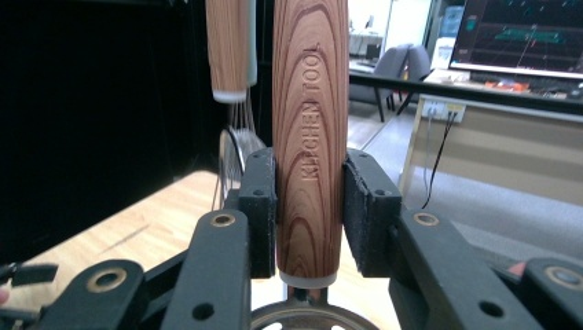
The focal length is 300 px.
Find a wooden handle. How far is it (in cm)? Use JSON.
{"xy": [310, 29], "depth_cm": 8.4}
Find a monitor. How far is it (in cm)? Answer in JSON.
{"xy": [519, 35], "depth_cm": 137.6}
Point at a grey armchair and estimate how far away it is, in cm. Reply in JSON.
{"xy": [367, 94], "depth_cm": 305.1}
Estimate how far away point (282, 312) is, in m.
0.089
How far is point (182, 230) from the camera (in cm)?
50.6
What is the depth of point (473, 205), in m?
1.841
